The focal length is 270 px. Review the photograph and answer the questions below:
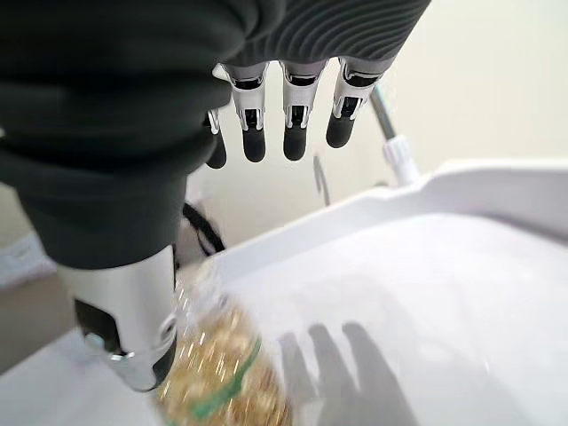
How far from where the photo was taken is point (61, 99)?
0.126 feet

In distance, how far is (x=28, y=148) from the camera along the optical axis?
43 mm

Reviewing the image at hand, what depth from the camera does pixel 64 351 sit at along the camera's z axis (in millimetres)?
376

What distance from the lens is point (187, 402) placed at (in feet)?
0.382

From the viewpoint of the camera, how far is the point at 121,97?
1.59 inches

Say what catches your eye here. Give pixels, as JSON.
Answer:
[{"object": "bottle", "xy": [222, 382]}]
